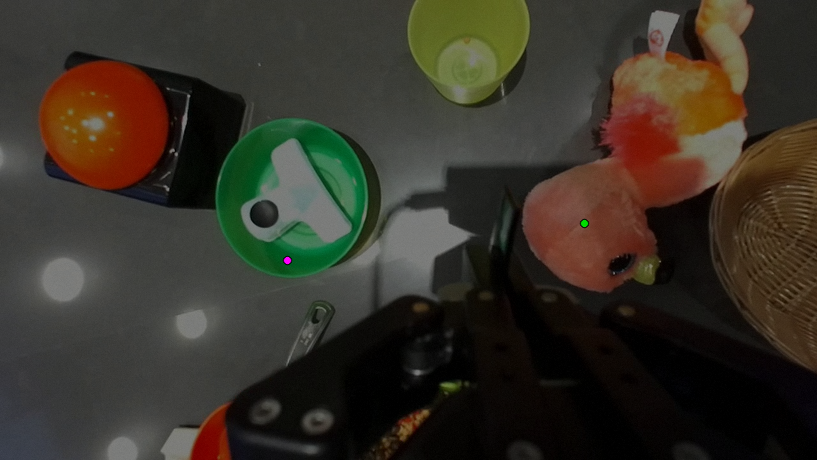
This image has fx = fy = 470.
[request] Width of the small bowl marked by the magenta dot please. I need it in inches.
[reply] Roughly 5.1 inches
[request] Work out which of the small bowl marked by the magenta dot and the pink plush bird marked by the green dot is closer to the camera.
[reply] The pink plush bird
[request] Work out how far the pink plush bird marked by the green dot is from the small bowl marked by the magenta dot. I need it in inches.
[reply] Roughly 9.1 inches
